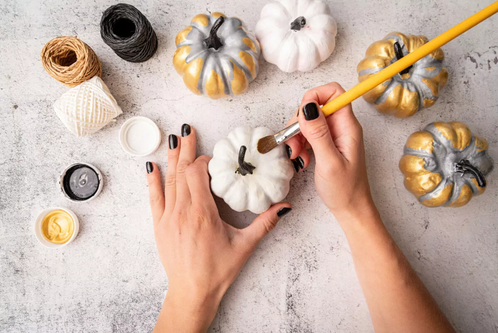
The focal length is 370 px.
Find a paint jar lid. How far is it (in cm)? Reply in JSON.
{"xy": [41, 227], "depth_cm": 39.0}
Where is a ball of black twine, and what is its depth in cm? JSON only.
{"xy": [128, 33], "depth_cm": 38.5}
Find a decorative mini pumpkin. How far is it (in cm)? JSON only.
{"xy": [445, 164], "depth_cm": 34.5}
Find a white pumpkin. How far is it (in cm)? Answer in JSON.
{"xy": [249, 171], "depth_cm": 32.7}
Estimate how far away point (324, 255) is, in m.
0.39
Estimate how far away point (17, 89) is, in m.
0.41
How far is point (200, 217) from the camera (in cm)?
35.2
